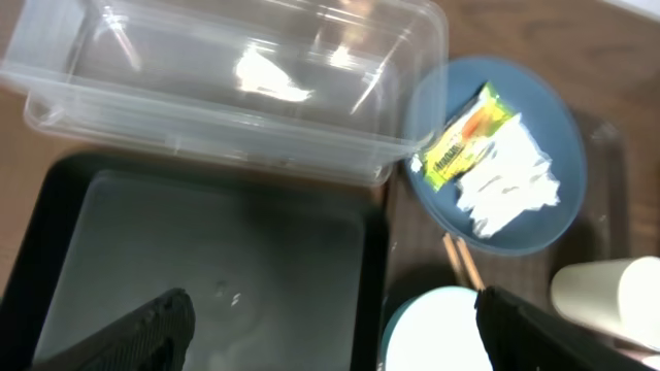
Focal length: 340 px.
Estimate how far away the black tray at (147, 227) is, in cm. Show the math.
Real span ≈ 28.3 cm
Edges: (17, 261), (385, 261)
Span in pixels = 385 - 17 = 368 px
Distance from the camera = focal length × real span / span in pixels = 340 × 28.3 / 368 = 26.1 cm
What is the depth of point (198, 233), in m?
0.293
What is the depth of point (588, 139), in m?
0.419
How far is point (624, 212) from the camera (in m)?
0.404
